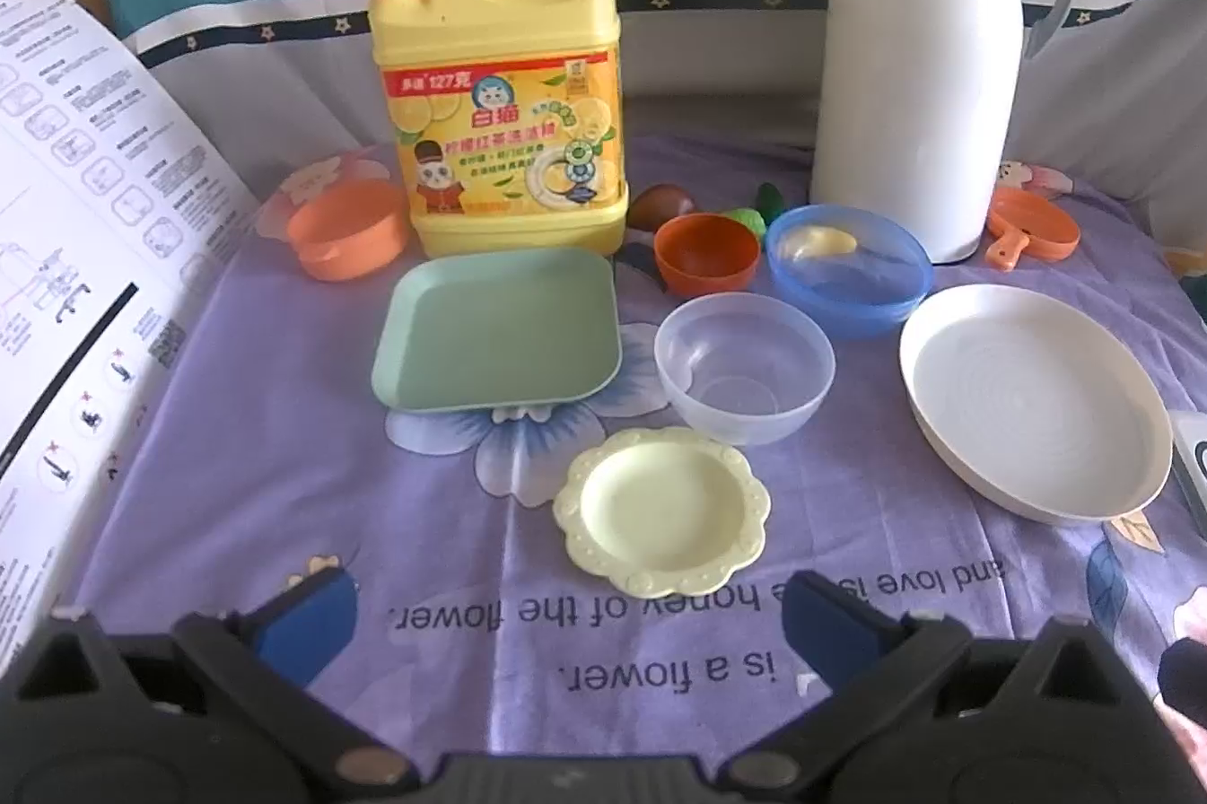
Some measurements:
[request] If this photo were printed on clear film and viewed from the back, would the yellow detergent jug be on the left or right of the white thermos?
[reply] Right
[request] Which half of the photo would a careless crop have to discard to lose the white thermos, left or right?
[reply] Right
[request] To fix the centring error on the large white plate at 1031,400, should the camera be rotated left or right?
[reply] Right
